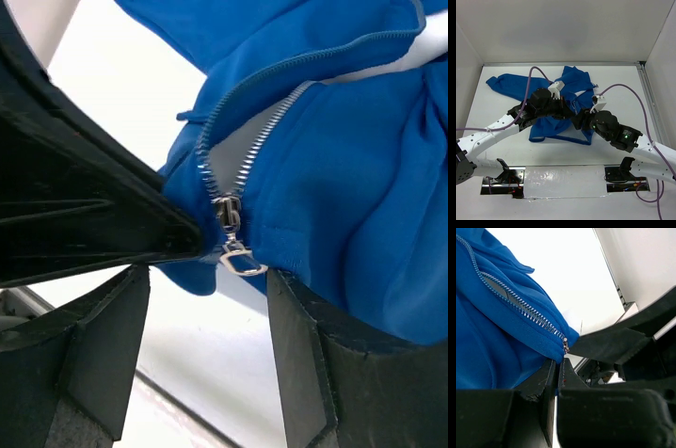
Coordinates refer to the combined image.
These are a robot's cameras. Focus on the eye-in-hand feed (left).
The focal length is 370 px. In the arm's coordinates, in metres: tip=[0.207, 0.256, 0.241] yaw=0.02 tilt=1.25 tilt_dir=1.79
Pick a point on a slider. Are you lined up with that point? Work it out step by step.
Slider: at (227, 212)
Where the gripper would land if lowered straight down: (206, 270)
Error right in the picture ≈ 0.012 m
Error up in the picture ≈ 0.021 m
Picture right, in the arm's axes = (cos(yaw), sin(yaw)) = (cos(0.02), sin(0.02)) = (1.000, 0.020)
Picture up, in the arm's axes = (-sin(yaw), cos(yaw)) = (-0.020, 1.000)
Move = error right × picture right + error up × picture up = 0.012 × (1.000, 0.020) + 0.021 × (-0.020, 1.000) = (0.012, 0.021) m
New position = tip + move = (0.207, 0.256) + (0.012, 0.021) = (0.219, 0.277) m
Length of the move = √(0.012² + 0.021²) = 0.024 m
Lined up (within 0.02 m)? 0.024 ≥ 0.02, so no
